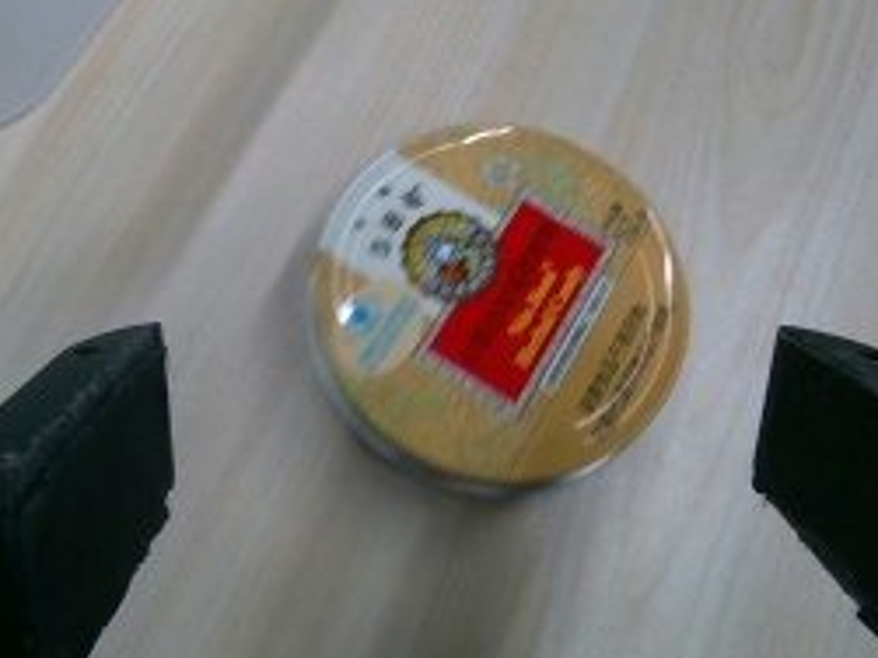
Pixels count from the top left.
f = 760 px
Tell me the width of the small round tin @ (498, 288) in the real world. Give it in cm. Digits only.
7.0
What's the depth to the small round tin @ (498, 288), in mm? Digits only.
139
